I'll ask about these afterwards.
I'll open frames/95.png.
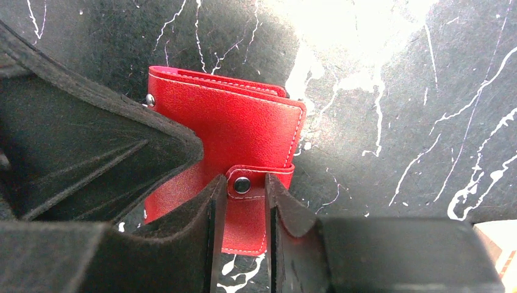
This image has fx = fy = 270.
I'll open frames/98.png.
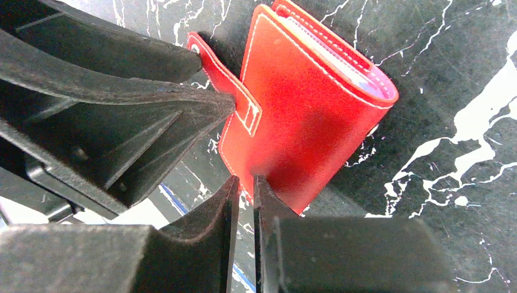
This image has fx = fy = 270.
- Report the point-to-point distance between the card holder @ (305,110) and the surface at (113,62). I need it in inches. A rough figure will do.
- 4 inches
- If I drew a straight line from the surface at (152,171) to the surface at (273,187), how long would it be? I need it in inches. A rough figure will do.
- 3 inches
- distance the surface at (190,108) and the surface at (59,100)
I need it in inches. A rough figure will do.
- 2 inches
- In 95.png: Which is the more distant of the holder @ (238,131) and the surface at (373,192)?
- The surface at (373,192)
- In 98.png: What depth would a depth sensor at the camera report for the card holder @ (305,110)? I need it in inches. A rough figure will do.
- 5 inches
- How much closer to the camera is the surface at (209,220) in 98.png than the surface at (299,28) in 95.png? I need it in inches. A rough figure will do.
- 2 inches
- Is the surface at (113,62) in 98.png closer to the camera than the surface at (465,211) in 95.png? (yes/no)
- Yes
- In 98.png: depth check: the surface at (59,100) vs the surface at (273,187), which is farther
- The surface at (273,187)
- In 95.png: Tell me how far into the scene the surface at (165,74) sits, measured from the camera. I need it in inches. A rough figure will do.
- 5 inches
